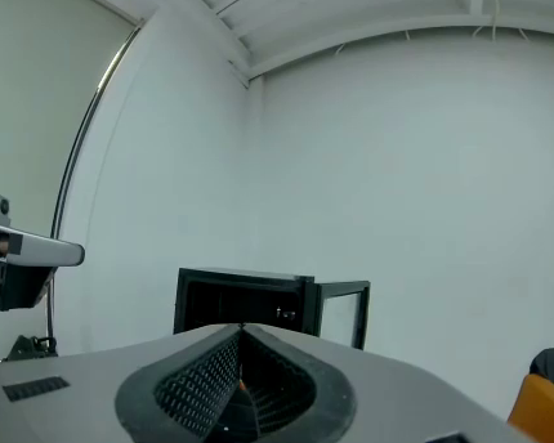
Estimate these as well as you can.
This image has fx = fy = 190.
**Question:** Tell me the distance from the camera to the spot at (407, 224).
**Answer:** 1.06 metres

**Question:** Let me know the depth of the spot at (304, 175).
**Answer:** 1.40 metres

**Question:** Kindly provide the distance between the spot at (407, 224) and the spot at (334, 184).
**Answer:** 0.51 metres

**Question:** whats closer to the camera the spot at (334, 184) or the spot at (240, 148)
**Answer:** the spot at (334, 184)

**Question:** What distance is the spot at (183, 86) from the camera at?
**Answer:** 1.06 metres

